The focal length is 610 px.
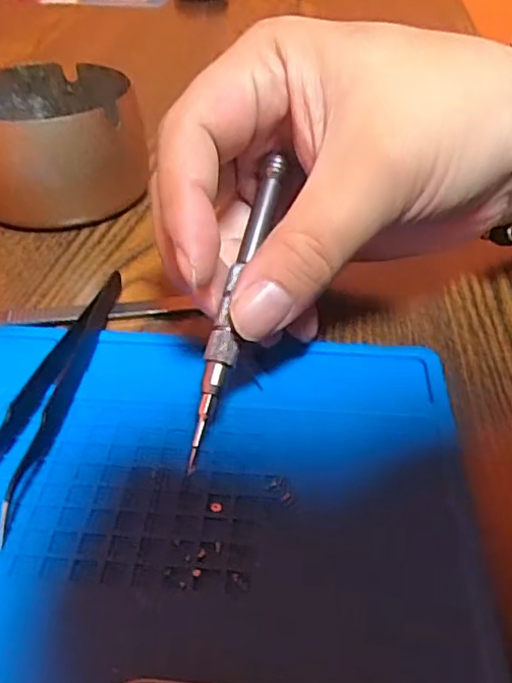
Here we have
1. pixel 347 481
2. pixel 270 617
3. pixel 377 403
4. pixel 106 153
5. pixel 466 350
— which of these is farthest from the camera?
pixel 106 153

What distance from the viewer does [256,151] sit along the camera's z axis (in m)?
0.206

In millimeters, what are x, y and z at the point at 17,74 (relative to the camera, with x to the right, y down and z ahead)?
(-121, -135, 320)

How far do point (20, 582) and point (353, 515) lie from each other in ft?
0.294

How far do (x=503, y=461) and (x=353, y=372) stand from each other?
2.21 inches

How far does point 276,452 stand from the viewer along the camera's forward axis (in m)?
0.184

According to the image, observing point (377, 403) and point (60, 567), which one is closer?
point (60, 567)

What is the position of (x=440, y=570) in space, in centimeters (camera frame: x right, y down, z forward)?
(4.8, 6.0, 15.7)

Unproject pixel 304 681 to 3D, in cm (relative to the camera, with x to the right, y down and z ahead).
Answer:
(1.1, 7.8, 13.5)

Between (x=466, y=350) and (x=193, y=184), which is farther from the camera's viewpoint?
(x=466, y=350)

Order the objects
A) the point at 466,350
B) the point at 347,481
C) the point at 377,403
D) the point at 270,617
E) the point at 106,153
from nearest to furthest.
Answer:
the point at 270,617, the point at 347,481, the point at 377,403, the point at 466,350, the point at 106,153

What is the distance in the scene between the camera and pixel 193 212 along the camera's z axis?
177 mm

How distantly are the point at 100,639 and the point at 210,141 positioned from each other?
0.137 metres

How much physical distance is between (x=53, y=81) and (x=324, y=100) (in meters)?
0.201

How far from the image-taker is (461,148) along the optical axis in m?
0.177

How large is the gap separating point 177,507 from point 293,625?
0.045 meters

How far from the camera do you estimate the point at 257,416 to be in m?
0.195

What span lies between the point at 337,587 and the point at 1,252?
0.687 ft

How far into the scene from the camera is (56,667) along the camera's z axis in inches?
5.25

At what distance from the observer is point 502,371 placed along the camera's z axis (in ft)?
0.714

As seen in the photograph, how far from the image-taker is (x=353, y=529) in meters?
0.166

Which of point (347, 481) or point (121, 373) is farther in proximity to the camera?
point (121, 373)

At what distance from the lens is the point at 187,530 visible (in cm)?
16.2
